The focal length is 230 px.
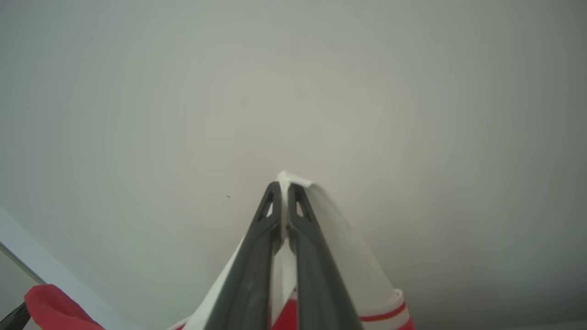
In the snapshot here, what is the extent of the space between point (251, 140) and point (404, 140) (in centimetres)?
18.9

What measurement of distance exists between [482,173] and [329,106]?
0.191 m

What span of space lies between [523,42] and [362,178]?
20.6cm

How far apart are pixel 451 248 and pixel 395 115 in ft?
0.666

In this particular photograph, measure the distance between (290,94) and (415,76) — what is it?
136mm

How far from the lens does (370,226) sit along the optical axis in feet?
1.026

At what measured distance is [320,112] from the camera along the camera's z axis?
26.7cm

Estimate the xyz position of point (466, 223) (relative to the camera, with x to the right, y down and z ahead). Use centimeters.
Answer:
(22.2, 7.6, 28.1)

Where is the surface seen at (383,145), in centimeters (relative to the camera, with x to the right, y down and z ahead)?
(10.7, -2.2, 26.5)

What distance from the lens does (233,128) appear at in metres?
0.302

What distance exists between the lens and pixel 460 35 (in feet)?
0.691

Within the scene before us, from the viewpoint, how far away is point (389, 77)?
23.8 centimetres

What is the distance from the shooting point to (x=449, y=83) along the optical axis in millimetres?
227

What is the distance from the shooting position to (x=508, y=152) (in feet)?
0.783

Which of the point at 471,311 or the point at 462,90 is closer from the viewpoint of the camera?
the point at 462,90

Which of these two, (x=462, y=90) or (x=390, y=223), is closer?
(x=462, y=90)

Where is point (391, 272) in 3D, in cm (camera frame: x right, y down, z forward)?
(15.0, 16.4, 33.8)

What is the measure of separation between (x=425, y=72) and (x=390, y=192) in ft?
0.473

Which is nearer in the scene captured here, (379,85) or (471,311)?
(379,85)

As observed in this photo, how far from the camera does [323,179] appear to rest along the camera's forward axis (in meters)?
0.299

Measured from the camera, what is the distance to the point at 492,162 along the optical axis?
0.809 feet
